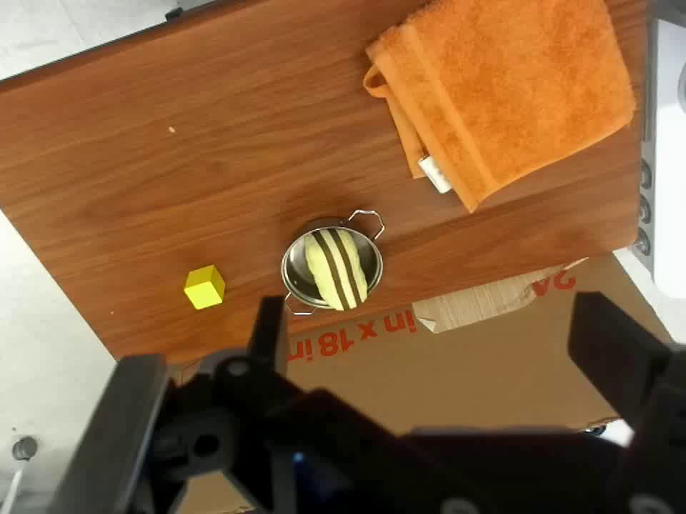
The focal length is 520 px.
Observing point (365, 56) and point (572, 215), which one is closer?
point (365, 56)

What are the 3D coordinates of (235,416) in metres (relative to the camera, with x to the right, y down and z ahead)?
(-0.022, 0.033, 0.108)

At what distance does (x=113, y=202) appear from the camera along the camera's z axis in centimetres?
49.7

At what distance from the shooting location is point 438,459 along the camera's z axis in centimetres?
8.6

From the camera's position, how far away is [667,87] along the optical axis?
2.460ft

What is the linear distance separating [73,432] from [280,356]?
1.900 meters

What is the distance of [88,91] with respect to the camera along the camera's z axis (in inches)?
16.83

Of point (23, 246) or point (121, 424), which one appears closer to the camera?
point (121, 424)

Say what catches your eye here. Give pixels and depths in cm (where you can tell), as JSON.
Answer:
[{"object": "orange towel", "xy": [516, 86], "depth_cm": 43.1}, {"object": "striped toy", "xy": [336, 268], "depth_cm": 48.6}, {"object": "yellow block", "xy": [205, 287], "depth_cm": 52.9}, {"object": "wire handle", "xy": [367, 212]}]

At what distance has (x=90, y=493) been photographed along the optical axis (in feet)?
0.263

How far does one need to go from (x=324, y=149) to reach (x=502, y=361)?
0.919ft

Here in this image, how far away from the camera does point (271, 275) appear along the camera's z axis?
56.3cm

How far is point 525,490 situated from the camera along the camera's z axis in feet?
0.270

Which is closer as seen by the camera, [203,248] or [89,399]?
[203,248]

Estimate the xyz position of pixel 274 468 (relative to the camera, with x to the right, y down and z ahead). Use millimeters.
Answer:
(-13, 39, 97)

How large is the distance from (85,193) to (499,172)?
0.381 metres

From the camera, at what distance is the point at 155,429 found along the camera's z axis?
9.8 centimetres

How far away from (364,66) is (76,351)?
1.429m
